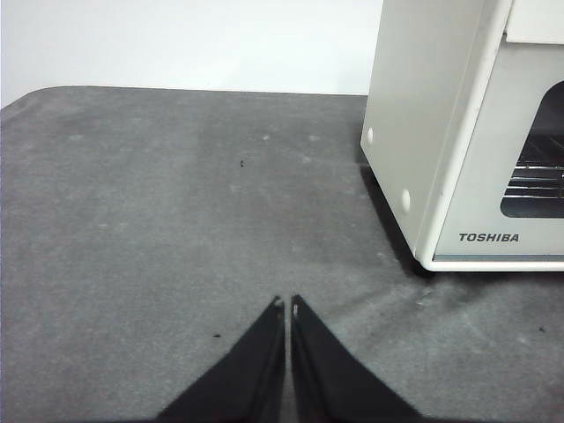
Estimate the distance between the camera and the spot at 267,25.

I'd estimate 63.7 cm.

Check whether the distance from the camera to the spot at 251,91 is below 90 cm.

Yes.

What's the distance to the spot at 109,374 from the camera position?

Looks like 23.1 cm.

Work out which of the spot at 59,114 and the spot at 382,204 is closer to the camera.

The spot at 382,204 is the nearer one.

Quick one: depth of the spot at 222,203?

38.9 cm from the camera.

